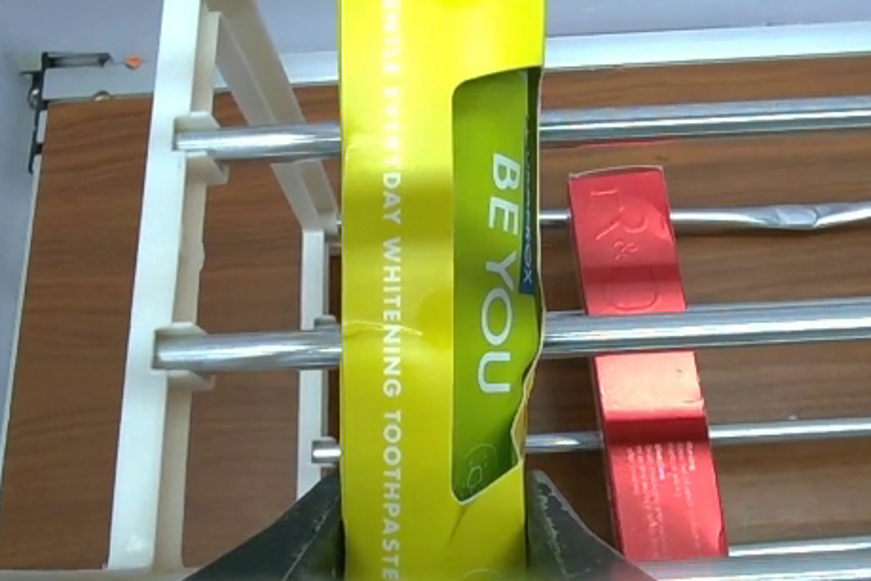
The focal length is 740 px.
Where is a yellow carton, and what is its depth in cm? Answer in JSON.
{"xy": [435, 278], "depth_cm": 11.0}
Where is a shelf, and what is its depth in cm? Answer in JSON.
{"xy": [179, 240], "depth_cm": 18.1}
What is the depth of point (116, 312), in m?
0.383
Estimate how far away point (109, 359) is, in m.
0.376
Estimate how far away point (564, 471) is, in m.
0.353
